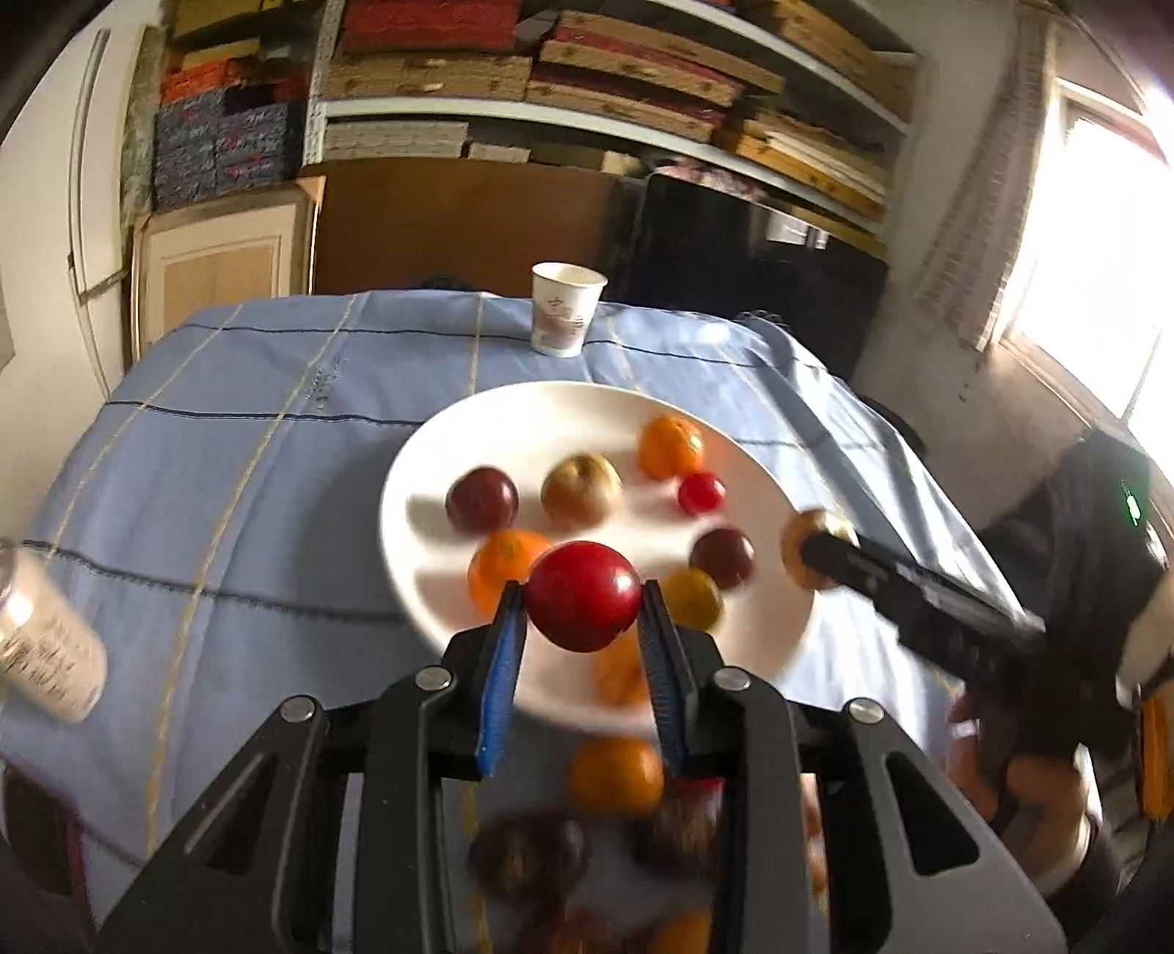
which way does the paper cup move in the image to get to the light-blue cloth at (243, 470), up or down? down
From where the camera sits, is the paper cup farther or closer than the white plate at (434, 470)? farther
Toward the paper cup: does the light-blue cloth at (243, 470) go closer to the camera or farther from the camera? farther
